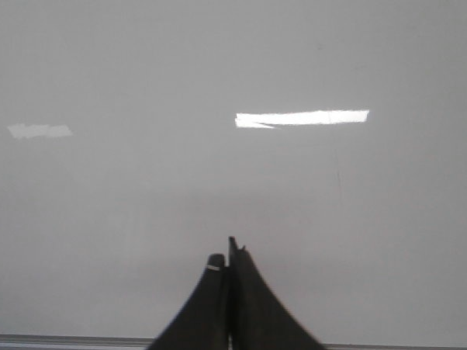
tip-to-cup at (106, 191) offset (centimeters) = No cup visible
